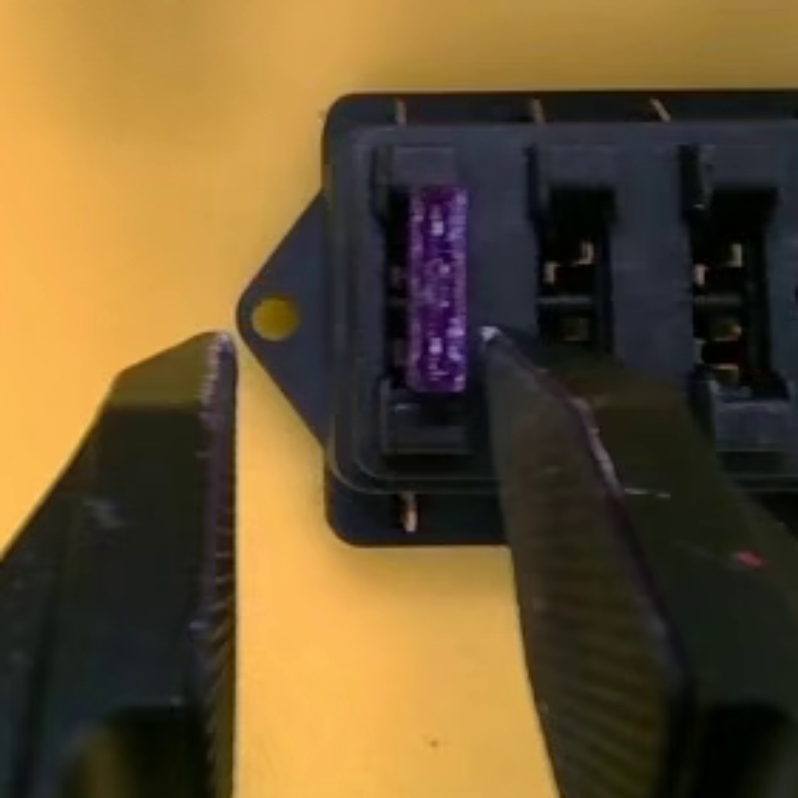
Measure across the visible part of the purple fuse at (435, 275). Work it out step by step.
Real size: about 2.1 cm
Opposite edges: (435, 186), (435, 393)
Size in pixels = 393 - 186 = 207 px
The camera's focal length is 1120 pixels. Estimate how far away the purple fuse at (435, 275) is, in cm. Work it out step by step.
Distance = focal length * real size / size in pixels = 1120 * 2.1 / 207 = 11.4 cm
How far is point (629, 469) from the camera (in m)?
0.071
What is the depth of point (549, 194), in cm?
11.5
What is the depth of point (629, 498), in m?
0.068
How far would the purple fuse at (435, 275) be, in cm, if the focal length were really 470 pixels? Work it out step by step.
Distance = focal length * real size / size in pixels = 470 * 2.1 / 207 = 4.8 cm
